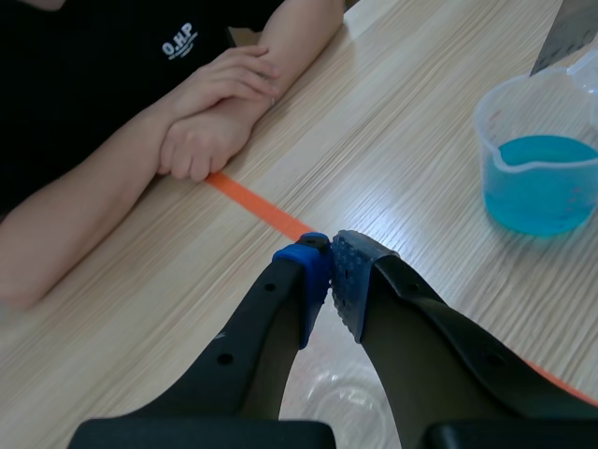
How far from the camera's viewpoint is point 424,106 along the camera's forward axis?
39.6 cm

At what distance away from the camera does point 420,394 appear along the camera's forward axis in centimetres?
7.7

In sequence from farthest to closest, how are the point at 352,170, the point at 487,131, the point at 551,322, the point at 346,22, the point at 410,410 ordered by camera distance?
the point at 346,22
the point at 352,170
the point at 487,131
the point at 551,322
the point at 410,410

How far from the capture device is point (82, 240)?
0.406 m

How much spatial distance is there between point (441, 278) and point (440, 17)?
396 millimetres

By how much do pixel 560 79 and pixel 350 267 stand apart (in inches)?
9.79

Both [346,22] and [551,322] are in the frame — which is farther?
[346,22]

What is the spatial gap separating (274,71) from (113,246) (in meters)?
0.286

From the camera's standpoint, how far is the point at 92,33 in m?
0.416

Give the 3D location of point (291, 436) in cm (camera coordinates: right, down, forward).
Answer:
(-0.1, 2.3, 4.2)

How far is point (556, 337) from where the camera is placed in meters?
0.229

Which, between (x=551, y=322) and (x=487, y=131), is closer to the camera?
(x=551, y=322)

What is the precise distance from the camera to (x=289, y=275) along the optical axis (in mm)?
92

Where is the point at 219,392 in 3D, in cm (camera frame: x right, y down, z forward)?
(-1.3, 2.5, 5.7)

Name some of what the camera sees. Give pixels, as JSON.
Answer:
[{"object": "blue beaker", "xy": [542, 159]}]

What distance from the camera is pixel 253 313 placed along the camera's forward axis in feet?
0.254

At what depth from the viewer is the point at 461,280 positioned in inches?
10.64

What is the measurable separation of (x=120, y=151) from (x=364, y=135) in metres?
0.276
